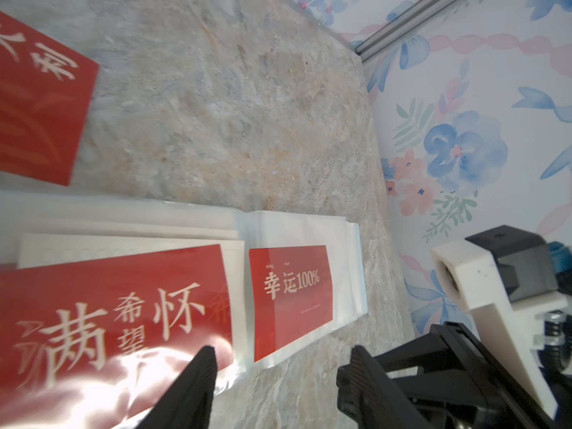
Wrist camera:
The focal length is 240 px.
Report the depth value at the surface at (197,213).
About 19.3 cm from the camera.
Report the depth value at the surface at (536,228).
About 44.0 cm from the camera.
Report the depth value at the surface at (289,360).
About 27.4 cm from the camera.
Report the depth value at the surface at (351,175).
About 44.5 cm from the camera.
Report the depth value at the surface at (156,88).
About 21.0 cm from the camera.
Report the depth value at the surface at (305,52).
About 39.3 cm from the camera.
